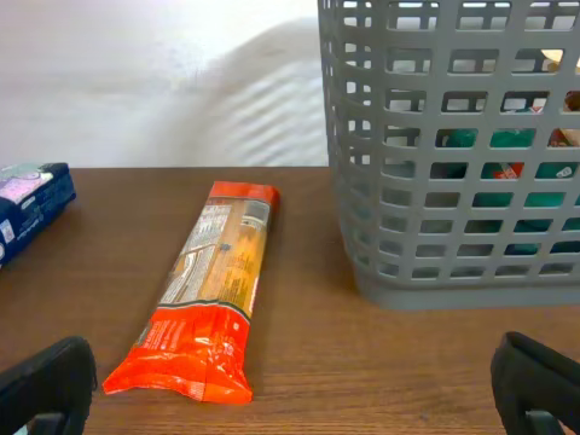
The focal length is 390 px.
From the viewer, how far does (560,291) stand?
0.326m

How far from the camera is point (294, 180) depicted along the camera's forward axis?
0.583 meters

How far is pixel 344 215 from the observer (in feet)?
1.067

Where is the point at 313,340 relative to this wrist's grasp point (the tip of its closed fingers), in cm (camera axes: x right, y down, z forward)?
(1.7, 6.6, 22.3)

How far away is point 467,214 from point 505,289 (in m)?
0.106

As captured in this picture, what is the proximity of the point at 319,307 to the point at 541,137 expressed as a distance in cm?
21.6

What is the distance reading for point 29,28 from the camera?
0.536 meters

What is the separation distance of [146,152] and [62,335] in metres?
0.359

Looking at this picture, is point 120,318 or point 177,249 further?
point 177,249

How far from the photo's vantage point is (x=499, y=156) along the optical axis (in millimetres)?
235

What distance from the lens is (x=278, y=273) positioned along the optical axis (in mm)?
394

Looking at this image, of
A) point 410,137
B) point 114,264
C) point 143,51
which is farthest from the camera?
point 143,51

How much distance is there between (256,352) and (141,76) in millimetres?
439

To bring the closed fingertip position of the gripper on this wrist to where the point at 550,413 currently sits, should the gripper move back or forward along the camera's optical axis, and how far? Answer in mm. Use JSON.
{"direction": "back", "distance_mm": 20}

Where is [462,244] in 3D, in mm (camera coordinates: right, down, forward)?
(132, 21, 295)

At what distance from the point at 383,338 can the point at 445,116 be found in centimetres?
18.4

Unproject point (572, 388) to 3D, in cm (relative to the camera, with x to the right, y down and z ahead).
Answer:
(5.1, 3.1, 6.8)

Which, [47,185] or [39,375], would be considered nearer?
[39,375]

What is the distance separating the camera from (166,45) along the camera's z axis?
0.542 m

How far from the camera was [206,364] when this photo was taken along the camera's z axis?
10.39 inches

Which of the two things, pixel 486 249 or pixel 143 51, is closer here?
pixel 486 249

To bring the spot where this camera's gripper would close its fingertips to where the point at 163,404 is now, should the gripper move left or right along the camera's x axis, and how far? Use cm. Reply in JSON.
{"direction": "left", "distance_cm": 8.9}

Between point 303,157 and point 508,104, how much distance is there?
405 mm

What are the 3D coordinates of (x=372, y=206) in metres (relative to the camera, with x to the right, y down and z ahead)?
(0.059, -0.008, 0.277)

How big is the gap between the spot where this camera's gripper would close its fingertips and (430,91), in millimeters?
175

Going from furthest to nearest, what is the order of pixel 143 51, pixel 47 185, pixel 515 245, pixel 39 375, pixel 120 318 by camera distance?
pixel 143 51 > pixel 47 185 > pixel 120 318 > pixel 515 245 > pixel 39 375

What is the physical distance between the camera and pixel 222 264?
34.6cm
